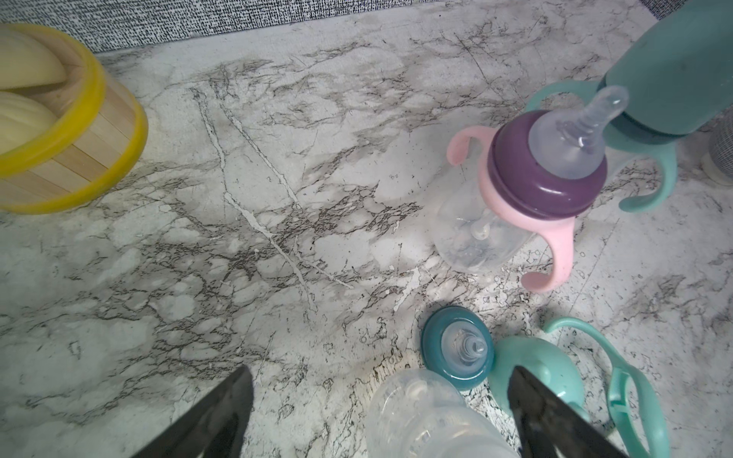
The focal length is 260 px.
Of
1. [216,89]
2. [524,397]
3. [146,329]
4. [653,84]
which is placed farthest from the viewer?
[216,89]

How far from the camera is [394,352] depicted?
230 mm

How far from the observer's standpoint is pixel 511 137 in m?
0.143

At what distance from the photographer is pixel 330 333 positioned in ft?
0.756

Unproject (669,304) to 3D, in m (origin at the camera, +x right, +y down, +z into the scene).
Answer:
(0.312, 0.071, 0.270)

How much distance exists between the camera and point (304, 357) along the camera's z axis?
0.222m

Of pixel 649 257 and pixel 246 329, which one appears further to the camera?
pixel 649 257

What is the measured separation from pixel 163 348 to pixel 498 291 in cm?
30.7

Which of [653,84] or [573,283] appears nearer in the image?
[653,84]

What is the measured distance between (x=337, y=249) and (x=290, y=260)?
4.6 cm

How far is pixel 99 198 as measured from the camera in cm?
25.1

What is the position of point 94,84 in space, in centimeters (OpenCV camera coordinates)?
(-24.8, -12.3, 22.6)

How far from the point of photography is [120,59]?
1.009ft

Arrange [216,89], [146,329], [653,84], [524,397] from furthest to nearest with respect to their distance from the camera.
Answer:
[216,89] > [146,329] > [653,84] > [524,397]

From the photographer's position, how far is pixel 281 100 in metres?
0.309

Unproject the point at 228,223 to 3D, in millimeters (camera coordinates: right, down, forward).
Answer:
(-146, -9, 255)

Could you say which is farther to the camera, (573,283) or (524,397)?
(573,283)

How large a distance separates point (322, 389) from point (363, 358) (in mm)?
41

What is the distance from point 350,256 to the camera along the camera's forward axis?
255 millimetres

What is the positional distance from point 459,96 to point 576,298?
0.858 feet

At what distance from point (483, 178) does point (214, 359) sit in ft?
0.815

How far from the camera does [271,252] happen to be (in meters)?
0.249

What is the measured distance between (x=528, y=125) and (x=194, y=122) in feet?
1.084
